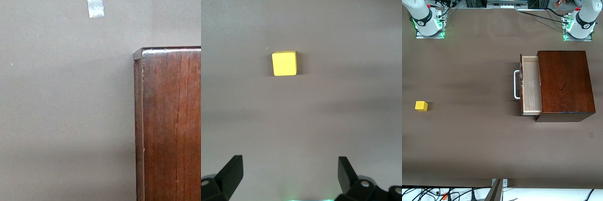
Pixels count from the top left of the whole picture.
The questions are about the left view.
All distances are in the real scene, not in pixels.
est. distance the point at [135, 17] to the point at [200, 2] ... 11 centimeters
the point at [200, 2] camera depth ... 58 centimeters
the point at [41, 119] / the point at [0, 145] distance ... 9 centimeters
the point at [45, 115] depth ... 61 centimeters
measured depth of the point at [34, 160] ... 62 centimeters
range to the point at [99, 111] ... 60 centimeters
